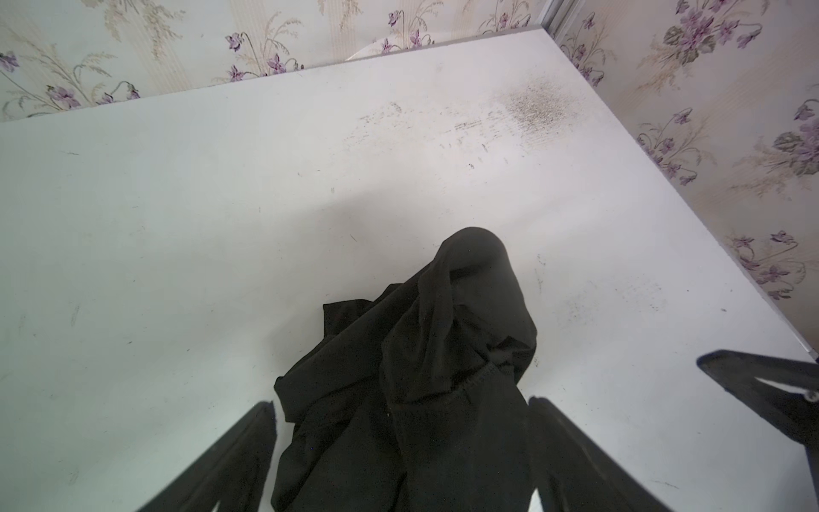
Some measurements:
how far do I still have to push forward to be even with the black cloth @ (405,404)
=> 3.4 cm
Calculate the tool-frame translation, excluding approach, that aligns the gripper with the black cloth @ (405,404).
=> 0.2 cm right, then 3.9 cm down
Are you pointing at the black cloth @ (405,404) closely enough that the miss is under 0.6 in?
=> Nope
